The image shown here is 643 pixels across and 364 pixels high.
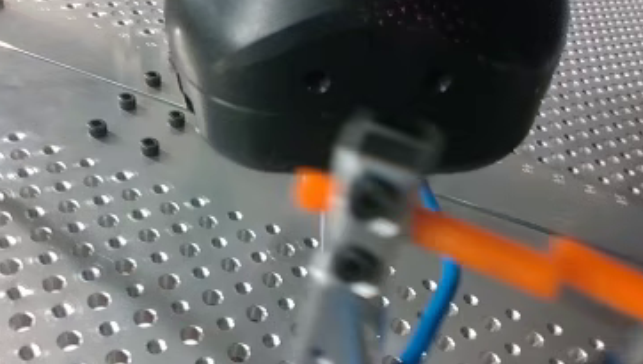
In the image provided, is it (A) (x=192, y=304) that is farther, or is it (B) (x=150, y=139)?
(B) (x=150, y=139)

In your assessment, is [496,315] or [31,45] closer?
[496,315]

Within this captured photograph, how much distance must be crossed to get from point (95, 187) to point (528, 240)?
229 mm

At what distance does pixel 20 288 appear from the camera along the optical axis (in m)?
0.211

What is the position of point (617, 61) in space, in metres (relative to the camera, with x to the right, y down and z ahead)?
(0.271, -0.110, 0.511)

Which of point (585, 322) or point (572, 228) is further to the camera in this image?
point (572, 228)

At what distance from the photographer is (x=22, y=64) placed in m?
0.325

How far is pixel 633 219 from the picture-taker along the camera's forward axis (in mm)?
333

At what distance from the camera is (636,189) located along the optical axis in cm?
35.8

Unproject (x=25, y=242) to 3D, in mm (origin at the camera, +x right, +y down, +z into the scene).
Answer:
(-127, 26, 228)

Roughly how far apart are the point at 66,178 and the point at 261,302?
11.7cm

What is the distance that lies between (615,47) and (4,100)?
0.522 m

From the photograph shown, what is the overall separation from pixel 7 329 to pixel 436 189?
227 millimetres

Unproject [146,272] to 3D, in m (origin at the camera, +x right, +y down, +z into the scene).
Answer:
(-0.075, 0.039, 0.229)

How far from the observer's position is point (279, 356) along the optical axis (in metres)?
0.211

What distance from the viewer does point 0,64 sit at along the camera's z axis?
320mm

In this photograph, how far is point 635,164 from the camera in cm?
38.1

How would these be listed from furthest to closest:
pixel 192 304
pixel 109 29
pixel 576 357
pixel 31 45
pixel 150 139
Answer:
pixel 109 29
pixel 31 45
pixel 150 139
pixel 576 357
pixel 192 304

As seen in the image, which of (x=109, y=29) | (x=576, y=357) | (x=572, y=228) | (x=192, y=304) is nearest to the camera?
(x=192, y=304)

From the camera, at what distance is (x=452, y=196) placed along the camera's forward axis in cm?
31.6

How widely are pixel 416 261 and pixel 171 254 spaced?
11.9 cm

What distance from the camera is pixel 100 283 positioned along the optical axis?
0.220 metres
